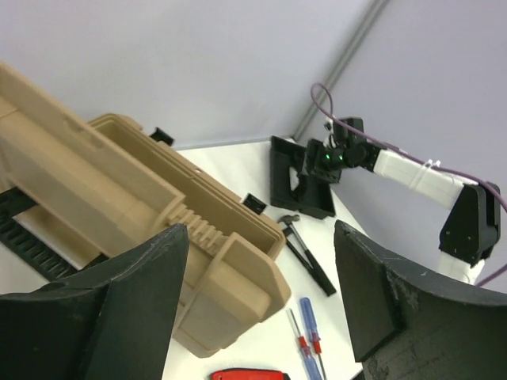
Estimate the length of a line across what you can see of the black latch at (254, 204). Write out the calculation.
True span ≈ 4.6 cm
Edges: (246, 198), (263, 210)
Apparent span = √((263 − 246)² + (210 − 198)²) = 21 px
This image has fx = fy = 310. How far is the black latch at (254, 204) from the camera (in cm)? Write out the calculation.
Distance from the camera = focal length × true span ÷ apparent span = 310 × 4.6 ÷ 21 = 67.9 cm
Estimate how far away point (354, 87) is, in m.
0.981
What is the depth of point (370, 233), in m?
1.038
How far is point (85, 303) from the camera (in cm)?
6.5
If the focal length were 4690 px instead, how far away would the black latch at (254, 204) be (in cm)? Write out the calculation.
Distance from the camera = focal length × true span ÷ apparent span = 4690 × 4.6 ÷ 21 = 1027.3 cm
